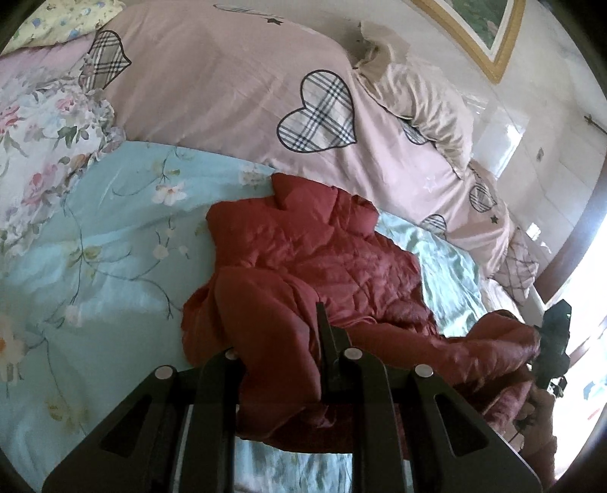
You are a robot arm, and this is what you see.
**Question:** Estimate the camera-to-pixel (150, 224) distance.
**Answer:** about 34.2 cm

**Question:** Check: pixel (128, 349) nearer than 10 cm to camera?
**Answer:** nope

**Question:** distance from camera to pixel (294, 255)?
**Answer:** about 33.7 cm

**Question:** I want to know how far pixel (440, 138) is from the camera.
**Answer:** about 56.7 cm

